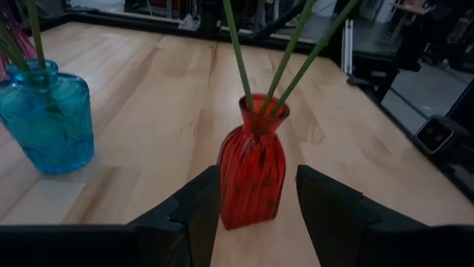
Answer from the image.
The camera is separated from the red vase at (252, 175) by 0.176 metres.
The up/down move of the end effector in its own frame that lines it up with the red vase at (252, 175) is 0.032 metres down.
